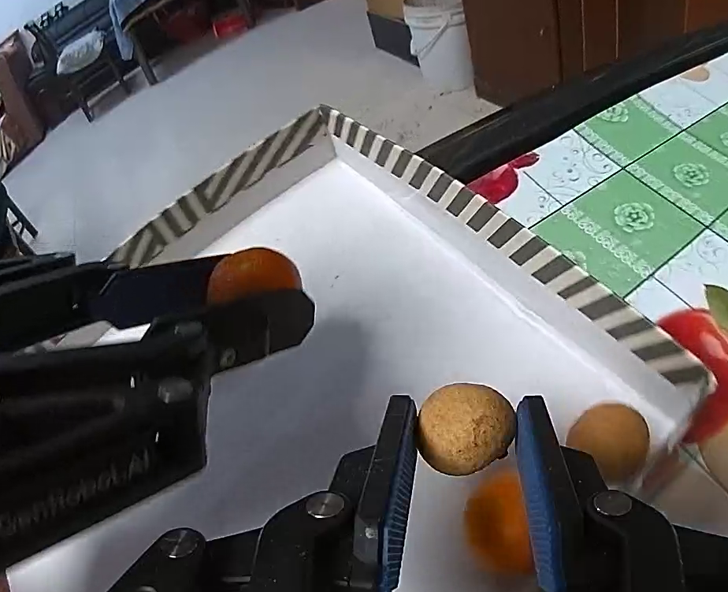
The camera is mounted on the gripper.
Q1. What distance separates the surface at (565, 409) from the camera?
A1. ~0.157 metres

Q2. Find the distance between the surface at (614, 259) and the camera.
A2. ~0.197 metres

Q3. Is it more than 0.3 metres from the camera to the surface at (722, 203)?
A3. no

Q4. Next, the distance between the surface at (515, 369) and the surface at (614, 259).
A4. ~0.075 metres

